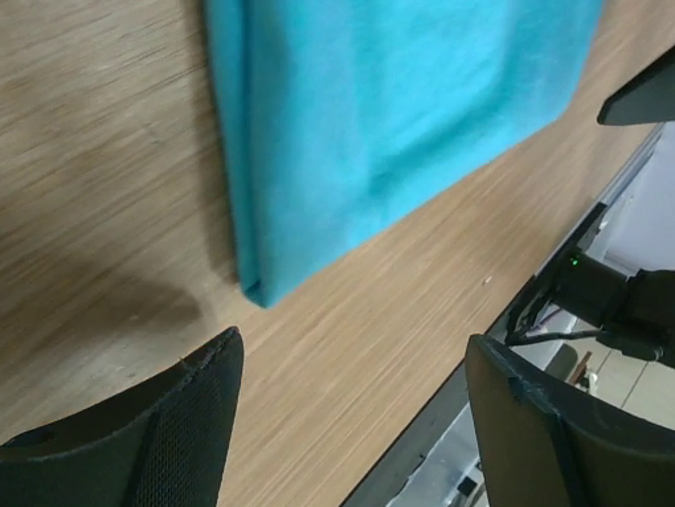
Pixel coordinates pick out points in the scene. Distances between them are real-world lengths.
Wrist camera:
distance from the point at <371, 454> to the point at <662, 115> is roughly 0.276 m
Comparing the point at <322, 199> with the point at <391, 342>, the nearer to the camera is the point at <322, 199>.
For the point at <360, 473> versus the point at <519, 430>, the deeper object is the point at <360, 473>.
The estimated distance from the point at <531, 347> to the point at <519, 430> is 0.493 m.
